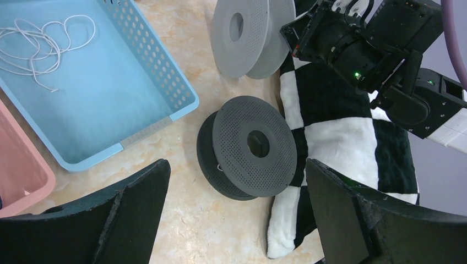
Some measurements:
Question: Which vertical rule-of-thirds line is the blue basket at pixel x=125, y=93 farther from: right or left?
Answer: Right

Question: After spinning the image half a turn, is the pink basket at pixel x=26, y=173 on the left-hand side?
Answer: No

